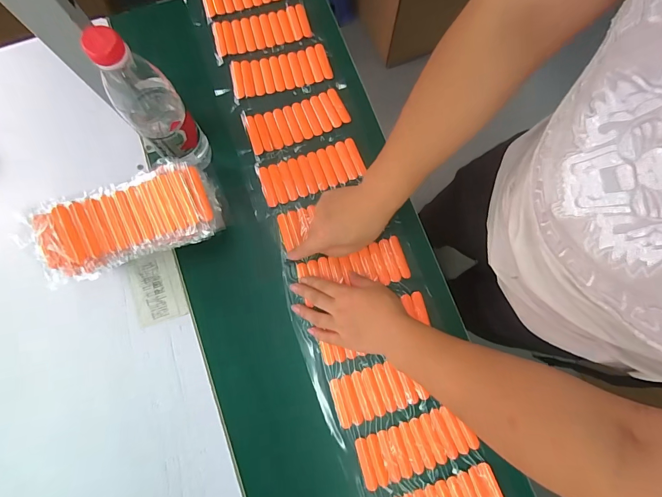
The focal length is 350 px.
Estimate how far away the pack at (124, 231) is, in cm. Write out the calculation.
Edge pixels: (35, 253), (216, 192)
Actual size: about 22.4 cm
Apparent size = sqrt((216 - 35)^2 + (253 - 192)^2) = 191 px
Distance from the camera = focal length * actual size / apparent size = 350 * 22.4 / 191 = 41.0 cm
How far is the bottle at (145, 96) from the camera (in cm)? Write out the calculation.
Edge pixels: (81, 34), (210, 162)
Actual size: about 21.3 cm
Apparent size = sqrt((210 - 81)^2 + (162 - 34)^2) = 182 px
Distance from the camera = focal length * actual size / apparent size = 350 * 21.3 / 182 = 41.0 cm
